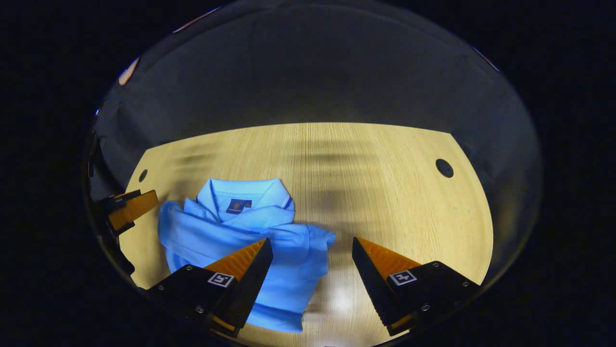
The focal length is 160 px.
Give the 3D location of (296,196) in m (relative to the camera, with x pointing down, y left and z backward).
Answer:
(0.037, 0.021, -0.258)

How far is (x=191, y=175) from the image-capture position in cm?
31.1

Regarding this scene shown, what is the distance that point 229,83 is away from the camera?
24.4cm

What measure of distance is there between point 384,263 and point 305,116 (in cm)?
36.9

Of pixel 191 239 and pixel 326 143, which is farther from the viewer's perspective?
pixel 326 143

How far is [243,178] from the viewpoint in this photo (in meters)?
0.291

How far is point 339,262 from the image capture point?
185 millimetres

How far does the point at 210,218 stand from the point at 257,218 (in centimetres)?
10.2

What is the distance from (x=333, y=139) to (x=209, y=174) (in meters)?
0.304

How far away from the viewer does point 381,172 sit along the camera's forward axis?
275 mm

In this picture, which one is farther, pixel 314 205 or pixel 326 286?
pixel 314 205

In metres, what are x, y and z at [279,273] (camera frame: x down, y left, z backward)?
(0.150, 0.041, -0.173)

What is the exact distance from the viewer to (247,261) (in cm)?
9.6

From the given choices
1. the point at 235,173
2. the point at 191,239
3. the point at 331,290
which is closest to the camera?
the point at 331,290

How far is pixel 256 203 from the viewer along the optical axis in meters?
0.247

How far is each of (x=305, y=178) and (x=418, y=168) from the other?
0.244 m

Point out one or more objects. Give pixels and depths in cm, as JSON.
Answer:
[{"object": "shirt", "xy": [231, 231], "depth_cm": 20.5}]

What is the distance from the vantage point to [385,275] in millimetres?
70
